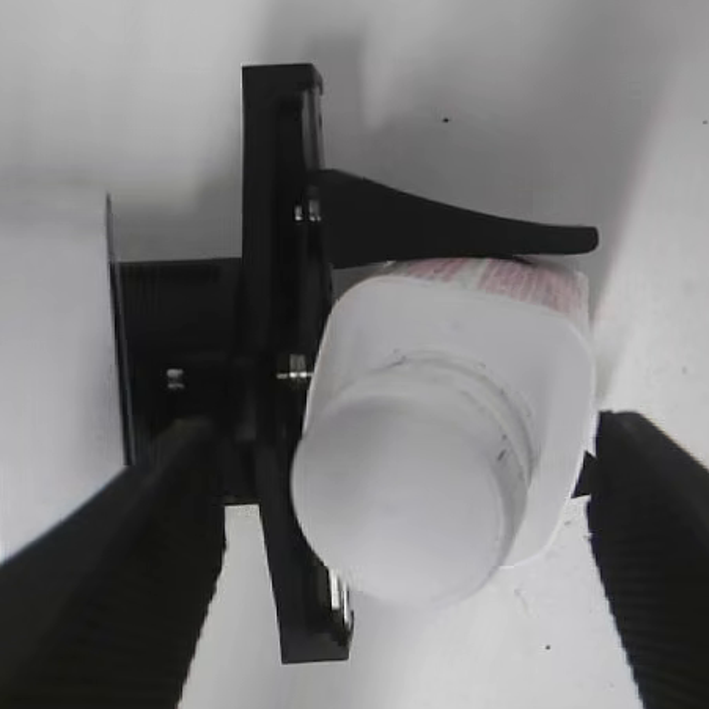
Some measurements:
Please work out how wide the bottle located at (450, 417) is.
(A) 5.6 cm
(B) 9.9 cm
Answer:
(A)
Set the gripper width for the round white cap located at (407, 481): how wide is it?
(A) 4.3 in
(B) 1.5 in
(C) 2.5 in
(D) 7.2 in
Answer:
(B)
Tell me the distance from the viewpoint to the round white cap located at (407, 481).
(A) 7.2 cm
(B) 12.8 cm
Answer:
(B)
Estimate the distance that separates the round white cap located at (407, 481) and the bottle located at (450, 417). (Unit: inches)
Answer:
0.5 in
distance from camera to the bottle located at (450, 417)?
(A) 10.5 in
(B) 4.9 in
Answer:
(B)
